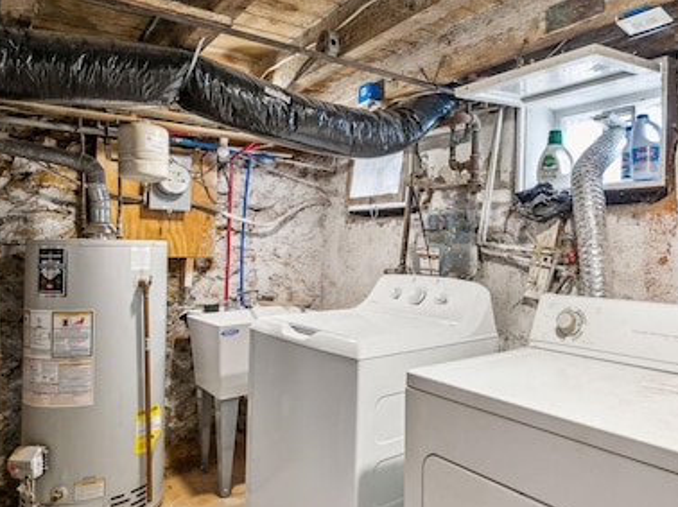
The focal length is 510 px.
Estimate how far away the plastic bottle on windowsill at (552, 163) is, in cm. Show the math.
Opposite edges: (560, 129), (553, 188)
Real size ≈ 23.2 cm
Size in pixels = √((560 − 553)² + (188 − 129)²) = 59 px
Depth = focal length × real size ÷ size in pixels = 510 × 23.2 ÷ 59 = 200.5 cm
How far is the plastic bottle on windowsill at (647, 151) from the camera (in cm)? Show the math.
Opposite edges: (647, 114), (644, 181)
Real size ≈ 23.1 cm
Size in pixels = √((647 − 644)² + (181 − 114)²) = 67 px
Depth = focal length × real size ÷ size in pixels = 510 × 23.1 ÷ 67 = 175.8 cm
